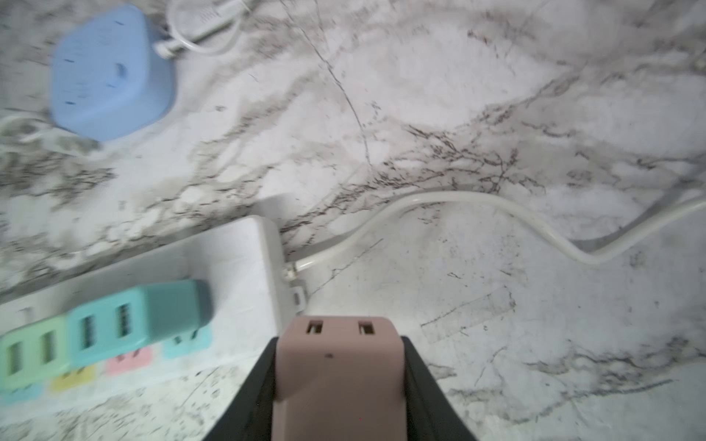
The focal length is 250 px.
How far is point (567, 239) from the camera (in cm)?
15.4
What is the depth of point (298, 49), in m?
0.218
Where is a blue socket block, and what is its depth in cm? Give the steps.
Location: (145, 314)
Edge pixels: (128, 289), (146, 345)
Size in the image = √((146 − 128)² + (345 − 289)²) = 59 px
True size ≈ 2.5 cm
Distance from the camera = focal length × true size / size in the image = 250 × 2.5 / 59 = 10.6 cm
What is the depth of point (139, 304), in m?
0.113
